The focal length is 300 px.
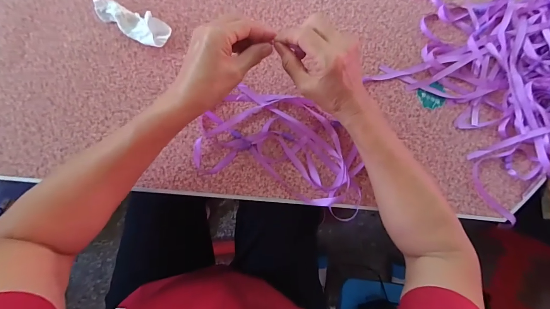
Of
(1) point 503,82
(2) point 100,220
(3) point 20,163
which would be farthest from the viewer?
(1) point 503,82

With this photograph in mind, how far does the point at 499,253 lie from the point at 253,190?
3.696ft

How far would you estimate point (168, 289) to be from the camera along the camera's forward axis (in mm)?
362

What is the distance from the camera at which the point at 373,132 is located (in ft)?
1.167

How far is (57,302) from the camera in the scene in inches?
11.58

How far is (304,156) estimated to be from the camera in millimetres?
417

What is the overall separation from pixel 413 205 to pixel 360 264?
78.3cm

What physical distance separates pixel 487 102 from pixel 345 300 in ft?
1.721

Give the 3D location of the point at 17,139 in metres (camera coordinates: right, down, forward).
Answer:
(-0.342, -0.020, 0.403)

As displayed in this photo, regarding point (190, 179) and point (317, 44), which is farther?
point (190, 179)

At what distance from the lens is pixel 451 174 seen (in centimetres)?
42.5

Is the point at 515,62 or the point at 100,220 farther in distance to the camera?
the point at 515,62

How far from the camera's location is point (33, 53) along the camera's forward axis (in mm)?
416

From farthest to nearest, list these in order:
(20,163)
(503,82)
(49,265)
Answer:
(503,82) > (20,163) > (49,265)

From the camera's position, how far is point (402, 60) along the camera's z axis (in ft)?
1.467

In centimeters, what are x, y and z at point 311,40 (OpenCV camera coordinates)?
(4.0, -12.6, 32.3)

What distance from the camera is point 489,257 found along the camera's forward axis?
1.100 meters

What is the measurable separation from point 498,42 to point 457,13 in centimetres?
7.5

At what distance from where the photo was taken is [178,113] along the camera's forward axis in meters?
0.315

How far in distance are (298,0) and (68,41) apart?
33.7 centimetres

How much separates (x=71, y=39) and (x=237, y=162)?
0.292m

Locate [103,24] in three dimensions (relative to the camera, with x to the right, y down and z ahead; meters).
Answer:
(-0.245, -0.185, 0.427)
